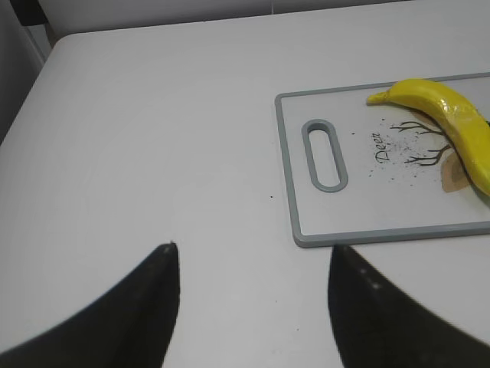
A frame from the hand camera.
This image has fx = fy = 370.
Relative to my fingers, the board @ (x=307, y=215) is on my right.
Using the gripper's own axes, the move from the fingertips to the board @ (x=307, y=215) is 5.8 cm right, 10.4 cm down and 24.7 cm forward.
